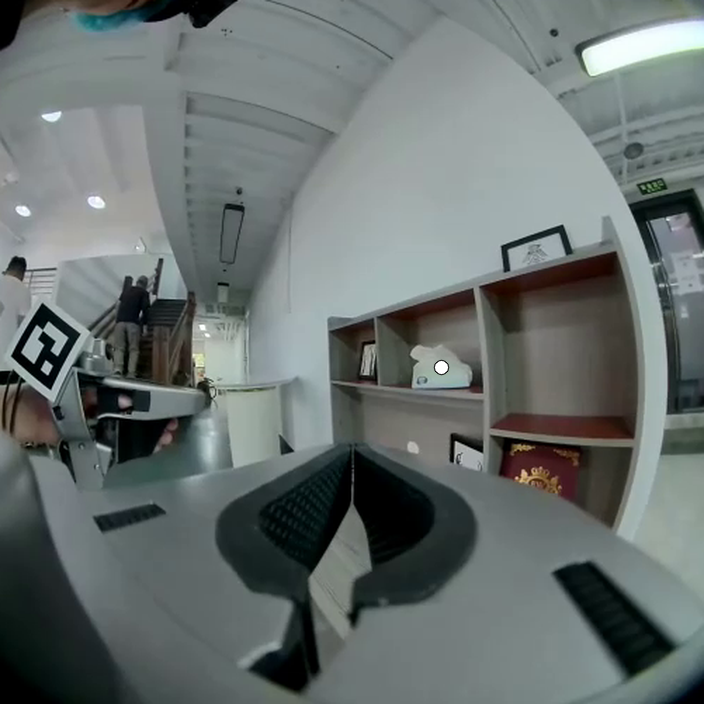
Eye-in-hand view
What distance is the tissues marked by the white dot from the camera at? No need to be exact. 46 cm.
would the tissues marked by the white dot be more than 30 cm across Nope.
